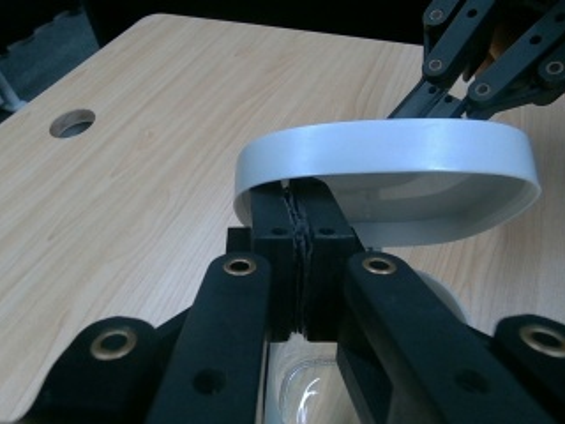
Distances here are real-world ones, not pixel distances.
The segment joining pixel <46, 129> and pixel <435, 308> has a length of 0.432 m.
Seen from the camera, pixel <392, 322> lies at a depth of 0.063 m.
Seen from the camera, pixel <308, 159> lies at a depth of 0.096 m.
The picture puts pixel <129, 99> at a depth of 0.409 m.
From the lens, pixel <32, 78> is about 1.684 m away.
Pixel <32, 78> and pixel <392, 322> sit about 2.103 m from each other.
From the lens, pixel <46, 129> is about 0.384 m away.
